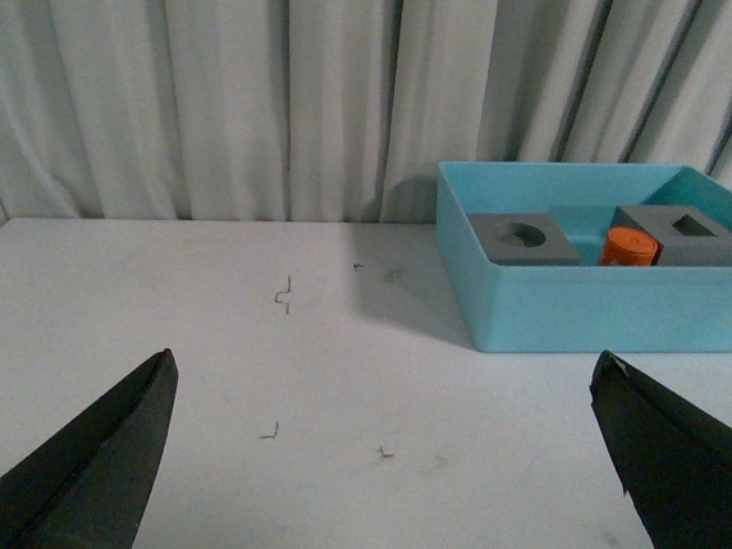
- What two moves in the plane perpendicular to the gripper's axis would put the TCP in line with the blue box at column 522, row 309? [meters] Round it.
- Right: 0.16 m / down: 0.20 m
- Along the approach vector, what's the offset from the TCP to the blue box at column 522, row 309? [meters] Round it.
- 0.28 m
